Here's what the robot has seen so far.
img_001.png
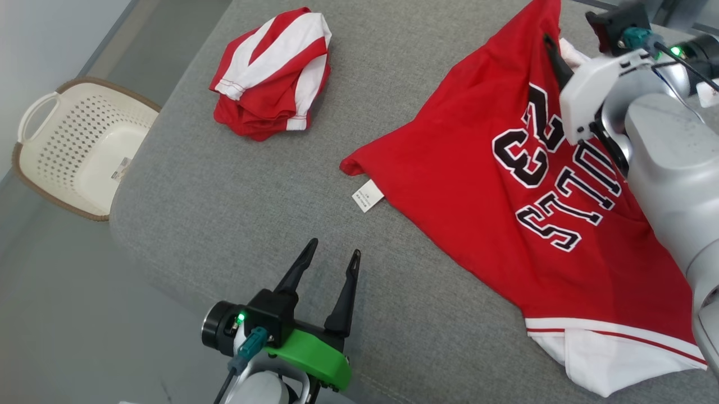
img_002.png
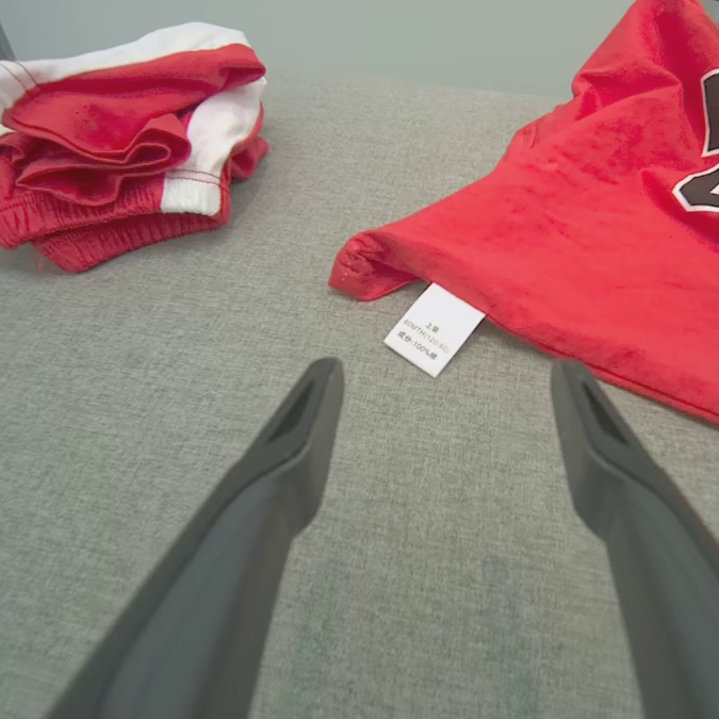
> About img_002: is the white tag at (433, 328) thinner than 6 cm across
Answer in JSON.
{"result": true}
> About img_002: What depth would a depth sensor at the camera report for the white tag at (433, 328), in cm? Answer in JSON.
{"result_cm": 20.2}
